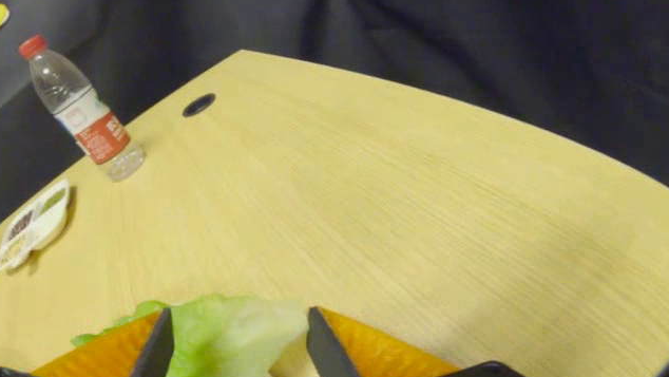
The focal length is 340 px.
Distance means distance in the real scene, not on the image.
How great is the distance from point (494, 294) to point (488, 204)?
0.222ft

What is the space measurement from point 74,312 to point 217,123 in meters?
0.31

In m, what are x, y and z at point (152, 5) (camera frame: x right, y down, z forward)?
(-0.370, -0.456, 0.554)

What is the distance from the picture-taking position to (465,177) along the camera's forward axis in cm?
22.2

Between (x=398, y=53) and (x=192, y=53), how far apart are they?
0.49 meters

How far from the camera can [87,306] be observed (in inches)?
8.52

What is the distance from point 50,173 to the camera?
570 mm

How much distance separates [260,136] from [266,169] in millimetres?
65

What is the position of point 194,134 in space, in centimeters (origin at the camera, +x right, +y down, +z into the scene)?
(-17.9, -8.0, 40.8)

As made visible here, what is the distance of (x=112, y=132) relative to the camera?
34.6 centimetres

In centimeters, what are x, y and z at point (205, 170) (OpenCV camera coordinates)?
(-13.1, -2.0, 33.0)

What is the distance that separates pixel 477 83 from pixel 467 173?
541 mm

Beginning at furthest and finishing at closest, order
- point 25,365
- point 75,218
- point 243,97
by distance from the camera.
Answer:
point 243,97 > point 75,218 > point 25,365

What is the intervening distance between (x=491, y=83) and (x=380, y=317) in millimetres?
638

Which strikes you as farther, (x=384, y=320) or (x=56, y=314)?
(x=56, y=314)

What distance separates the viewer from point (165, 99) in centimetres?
59.1

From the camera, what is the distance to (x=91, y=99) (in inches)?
12.28

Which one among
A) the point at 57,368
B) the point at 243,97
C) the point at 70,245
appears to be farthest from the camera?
the point at 243,97

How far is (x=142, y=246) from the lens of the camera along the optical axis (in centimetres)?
26.2

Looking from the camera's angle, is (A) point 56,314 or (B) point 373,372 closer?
(B) point 373,372

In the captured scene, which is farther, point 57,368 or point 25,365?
point 25,365

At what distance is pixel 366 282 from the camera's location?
185 mm

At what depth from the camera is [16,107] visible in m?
0.46
